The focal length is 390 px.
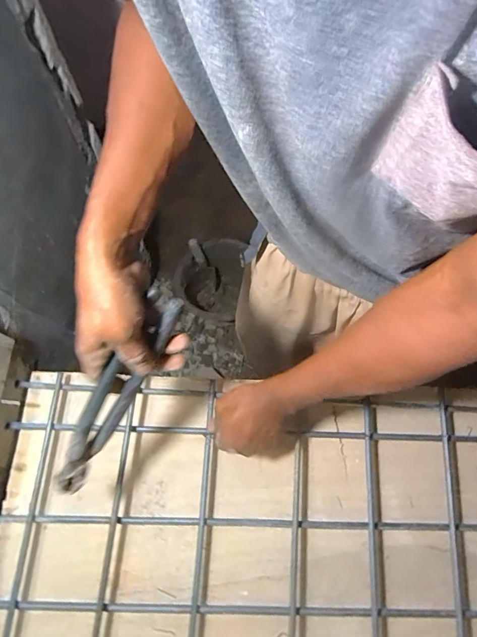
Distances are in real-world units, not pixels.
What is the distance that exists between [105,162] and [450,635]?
0.646 meters

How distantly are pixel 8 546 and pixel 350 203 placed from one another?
595 mm

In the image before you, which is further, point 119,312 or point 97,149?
point 97,149

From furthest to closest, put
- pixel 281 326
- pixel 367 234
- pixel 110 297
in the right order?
1. pixel 281 326
2. pixel 110 297
3. pixel 367 234

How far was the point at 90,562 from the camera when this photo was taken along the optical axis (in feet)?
1.706

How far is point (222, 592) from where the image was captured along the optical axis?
19.48 inches

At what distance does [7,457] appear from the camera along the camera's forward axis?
1.812ft

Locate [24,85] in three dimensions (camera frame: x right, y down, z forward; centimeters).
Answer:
(-30.3, -33.1, 55.5)

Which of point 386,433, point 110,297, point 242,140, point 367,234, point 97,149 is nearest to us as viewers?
point 242,140

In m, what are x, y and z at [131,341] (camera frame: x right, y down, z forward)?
(-0.094, 0.020, 0.341)

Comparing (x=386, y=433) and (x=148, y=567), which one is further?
(x=386, y=433)

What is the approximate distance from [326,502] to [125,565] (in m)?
0.279

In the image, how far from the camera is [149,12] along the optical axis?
0.219m

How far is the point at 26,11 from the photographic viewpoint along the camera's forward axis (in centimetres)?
54.8

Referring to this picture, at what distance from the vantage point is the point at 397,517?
0.525 meters

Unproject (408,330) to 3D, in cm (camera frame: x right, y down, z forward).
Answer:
(13.3, 1.0, 30.5)

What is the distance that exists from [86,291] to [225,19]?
225 mm

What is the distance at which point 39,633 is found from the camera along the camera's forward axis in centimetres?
48.1

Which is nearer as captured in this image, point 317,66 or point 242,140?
point 317,66

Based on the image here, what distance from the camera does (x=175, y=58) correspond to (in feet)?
0.792

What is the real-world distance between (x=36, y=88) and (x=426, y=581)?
87.2 centimetres

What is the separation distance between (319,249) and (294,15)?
17.8cm

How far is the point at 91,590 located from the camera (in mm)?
509
